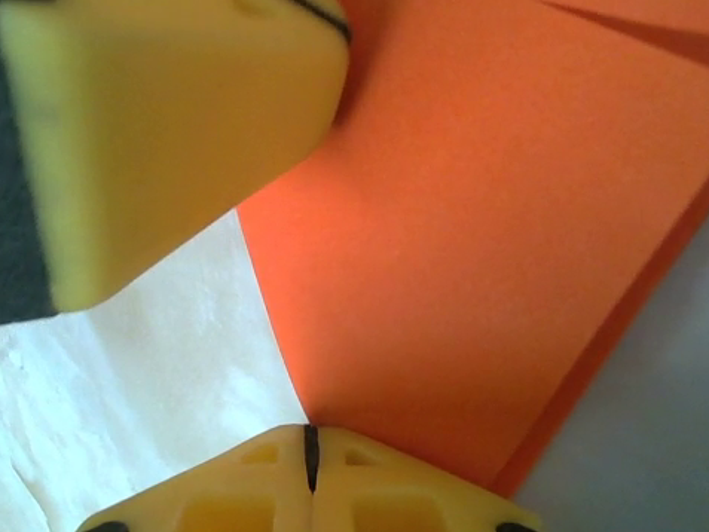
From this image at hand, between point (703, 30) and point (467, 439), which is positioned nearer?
point (703, 30)

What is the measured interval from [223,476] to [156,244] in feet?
0.11

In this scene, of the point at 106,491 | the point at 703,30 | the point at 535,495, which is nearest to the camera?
the point at 703,30

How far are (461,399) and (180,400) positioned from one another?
0.198 feet

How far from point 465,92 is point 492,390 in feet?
0.12

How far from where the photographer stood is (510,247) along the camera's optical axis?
0.07 m

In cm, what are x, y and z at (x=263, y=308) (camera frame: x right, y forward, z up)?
(-1.5, 9.5, -0.7)

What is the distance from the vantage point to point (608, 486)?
71mm

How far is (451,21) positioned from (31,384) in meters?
0.14

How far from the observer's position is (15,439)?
161 millimetres

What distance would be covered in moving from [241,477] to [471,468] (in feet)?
0.10

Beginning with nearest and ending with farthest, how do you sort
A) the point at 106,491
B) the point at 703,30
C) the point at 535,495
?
the point at 703,30, the point at 535,495, the point at 106,491

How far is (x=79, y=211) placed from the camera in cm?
4.9

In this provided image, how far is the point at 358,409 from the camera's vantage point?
0.284 feet

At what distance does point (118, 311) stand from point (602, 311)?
92 mm

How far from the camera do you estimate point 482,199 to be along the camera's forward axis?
0.07 metres

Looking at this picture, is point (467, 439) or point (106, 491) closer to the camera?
point (467, 439)

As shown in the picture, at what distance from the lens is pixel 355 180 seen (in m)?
0.08

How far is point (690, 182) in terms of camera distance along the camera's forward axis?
2.28 inches

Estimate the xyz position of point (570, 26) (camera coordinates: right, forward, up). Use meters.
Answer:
(0.022, 0.060, 0.024)

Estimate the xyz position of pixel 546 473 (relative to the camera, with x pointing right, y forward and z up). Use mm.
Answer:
(24, 75, -26)

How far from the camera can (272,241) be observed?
88 millimetres
